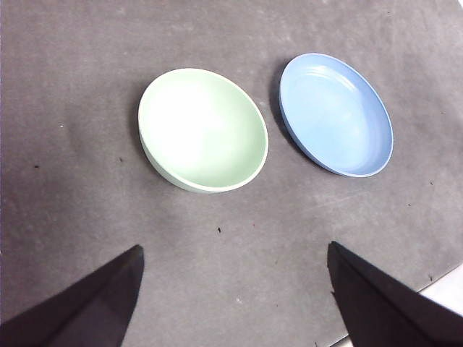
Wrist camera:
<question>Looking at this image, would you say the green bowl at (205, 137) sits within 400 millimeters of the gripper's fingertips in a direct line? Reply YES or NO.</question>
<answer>YES</answer>
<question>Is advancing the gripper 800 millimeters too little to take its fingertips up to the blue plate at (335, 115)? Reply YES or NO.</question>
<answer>NO</answer>
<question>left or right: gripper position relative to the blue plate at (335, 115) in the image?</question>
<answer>left</answer>
